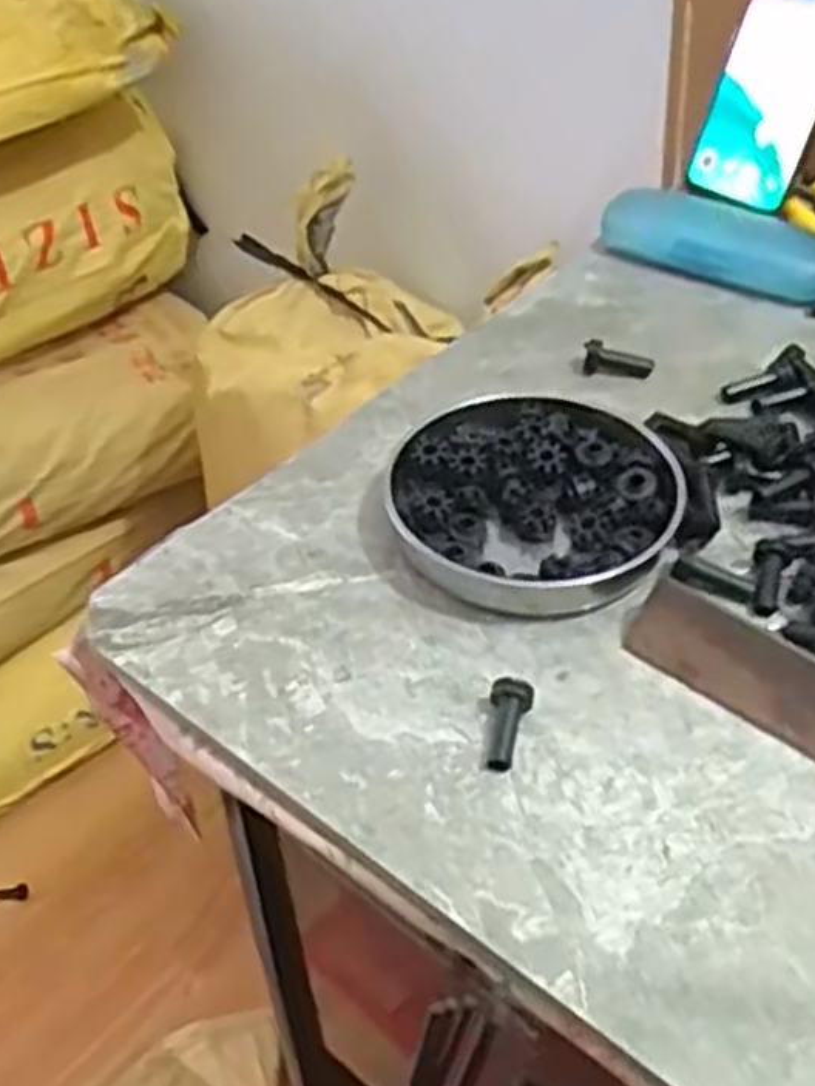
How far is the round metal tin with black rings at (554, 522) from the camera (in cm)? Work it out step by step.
Edges: (384, 507), (687, 507)
Real size ≈ 14.8 cm
Apparent size = 687 - 384 = 303 px
Focal length ≈ 1140 px
Distance from the camera = focal length * real size / apparent size = 1140 * 14.8 / 303 = 55.7 cm
